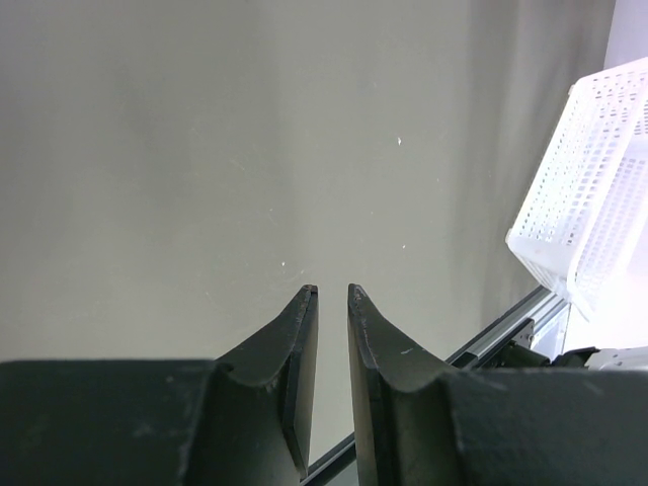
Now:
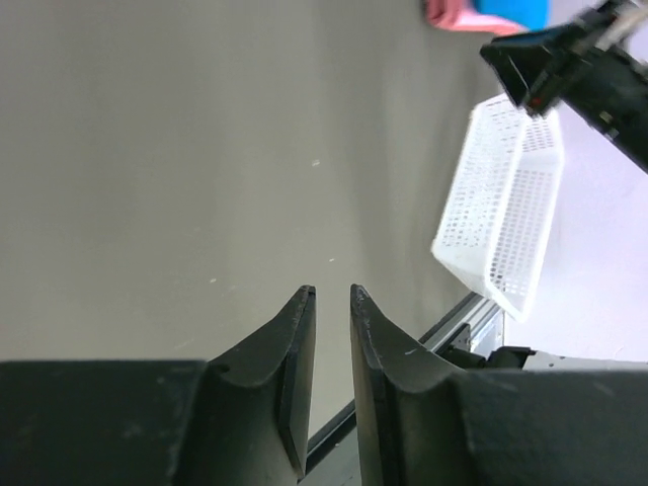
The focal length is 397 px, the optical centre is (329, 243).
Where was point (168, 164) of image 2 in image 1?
[246, 138]
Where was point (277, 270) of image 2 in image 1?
[347, 256]
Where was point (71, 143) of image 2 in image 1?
[149, 113]
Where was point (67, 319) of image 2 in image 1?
[138, 298]
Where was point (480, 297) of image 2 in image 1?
[547, 291]
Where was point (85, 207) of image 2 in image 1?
[160, 183]
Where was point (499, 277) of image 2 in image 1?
[576, 275]
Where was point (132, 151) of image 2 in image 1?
[210, 123]
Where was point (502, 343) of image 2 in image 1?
[563, 341]
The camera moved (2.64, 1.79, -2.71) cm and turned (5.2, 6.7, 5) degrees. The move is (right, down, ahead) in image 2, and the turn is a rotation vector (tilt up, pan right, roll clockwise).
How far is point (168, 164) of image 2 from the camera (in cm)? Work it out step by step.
In image 1: (246, 138)
Lens distortion: small
With the camera's turn undone = (246, 138) rotated by (-5.2, -6.7, -5) degrees = (191, 183)
Shift in x = 191 - 168 = 23 px
Pixels from centre = 191 - 329 = -138 px
Depth = (focal length × move right - pixels from centre × move ahead) / shift = (397 × 2.64 - (-138) × (-2.71)) / 23 = (1048.08 - 373.98) / 23 = 674.1 / 23 = 29.3 cm
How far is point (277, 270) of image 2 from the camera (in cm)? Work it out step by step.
In image 1: (347, 256)
Lens distortion: small
With the camera's turn undone = (347, 256) rotated by (-5.2, -6.7, -5) degrees = (303, 293)
Shift in x = 303 - 277 = 26 px
Pixels from centre = 303 - 329 = -26 px
Depth = (focal length × move right - pixels from centre × move ahead) / shift = (397 × 2.64 - (-26) × (-2.71)) / 26 = (1048.08 - 70.46) / 26 = 977.62 / 26 = 37.6 cm
